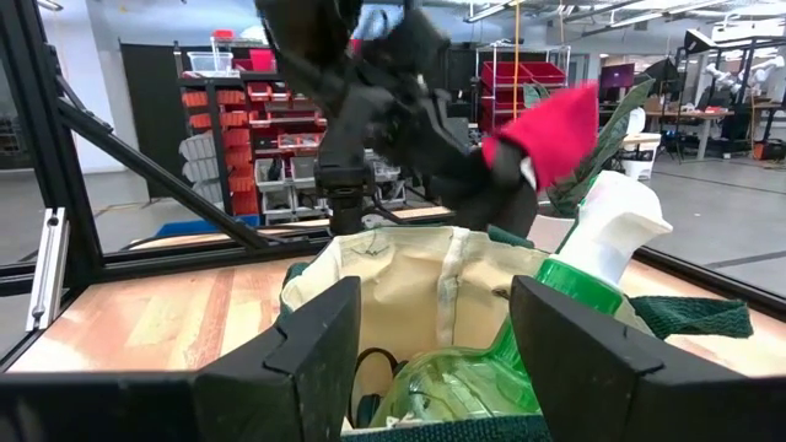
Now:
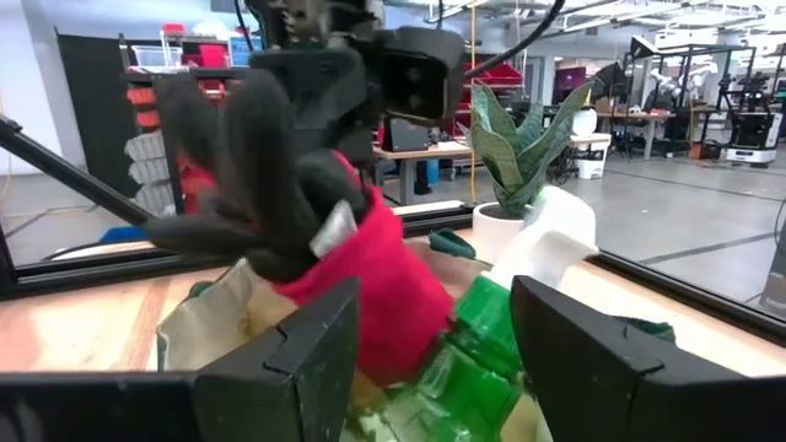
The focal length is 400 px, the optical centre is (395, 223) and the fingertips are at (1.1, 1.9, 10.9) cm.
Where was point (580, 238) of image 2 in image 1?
[653, 219]
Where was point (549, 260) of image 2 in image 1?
[619, 242]
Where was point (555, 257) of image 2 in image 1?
[625, 238]
